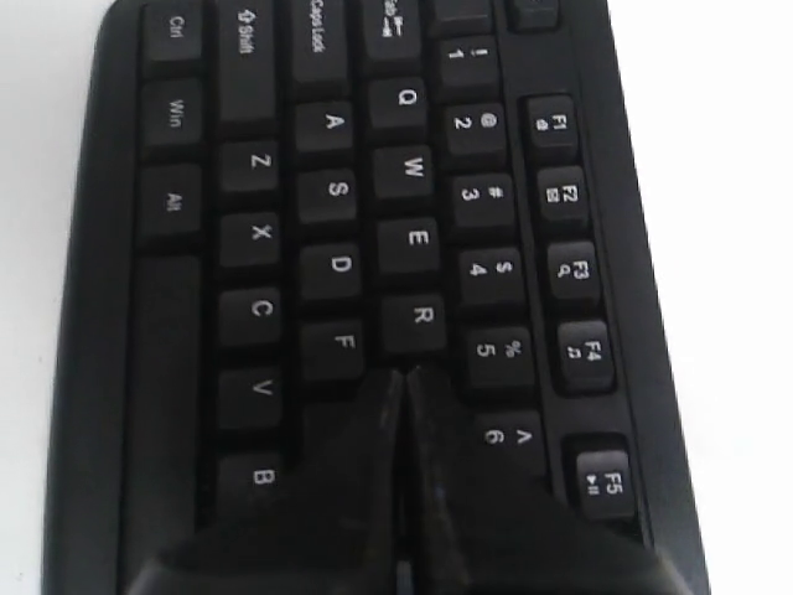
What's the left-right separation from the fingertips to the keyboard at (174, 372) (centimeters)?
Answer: left: 5.1 centimeters
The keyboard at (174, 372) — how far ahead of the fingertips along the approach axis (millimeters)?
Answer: roughly 22 millimeters
